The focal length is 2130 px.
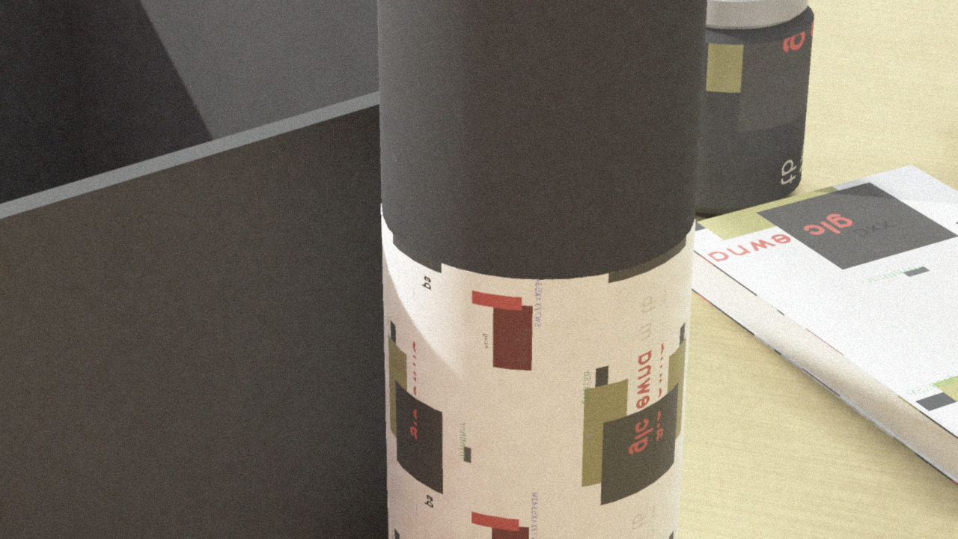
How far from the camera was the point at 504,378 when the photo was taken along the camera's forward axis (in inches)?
22.55

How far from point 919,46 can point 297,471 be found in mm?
567

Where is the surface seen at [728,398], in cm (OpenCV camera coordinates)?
(9.4, 4.9, 80.1)

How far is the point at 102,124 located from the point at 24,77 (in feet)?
0.123

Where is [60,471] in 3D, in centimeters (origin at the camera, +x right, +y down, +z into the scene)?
(-11.8, 5.7, 59.9)

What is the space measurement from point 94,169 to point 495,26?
1.389ft

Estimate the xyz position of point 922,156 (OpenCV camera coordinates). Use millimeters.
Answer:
(207, -53, 992)

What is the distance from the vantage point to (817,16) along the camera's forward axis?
1150 mm

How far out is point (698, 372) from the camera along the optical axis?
818 mm

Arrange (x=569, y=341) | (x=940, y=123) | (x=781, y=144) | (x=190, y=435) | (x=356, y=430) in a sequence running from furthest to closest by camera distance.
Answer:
1. (x=940, y=123)
2. (x=781, y=144)
3. (x=356, y=430)
4. (x=190, y=435)
5. (x=569, y=341)

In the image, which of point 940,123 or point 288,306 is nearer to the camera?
point 288,306

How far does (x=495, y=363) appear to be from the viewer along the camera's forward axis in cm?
57.1

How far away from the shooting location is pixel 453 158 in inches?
21.59

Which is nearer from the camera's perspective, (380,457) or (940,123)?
(380,457)

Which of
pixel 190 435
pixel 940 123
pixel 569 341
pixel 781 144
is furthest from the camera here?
pixel 940 123

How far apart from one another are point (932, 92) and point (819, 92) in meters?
0.056

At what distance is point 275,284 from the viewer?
0.622 m

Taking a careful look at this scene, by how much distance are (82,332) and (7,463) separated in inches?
1.65

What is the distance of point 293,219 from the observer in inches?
24.30

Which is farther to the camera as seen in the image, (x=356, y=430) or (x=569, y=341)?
(x=356, y=430)

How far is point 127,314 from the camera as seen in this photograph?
593 mm

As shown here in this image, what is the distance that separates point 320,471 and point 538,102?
7.02 inches

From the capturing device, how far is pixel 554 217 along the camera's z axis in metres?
0.549
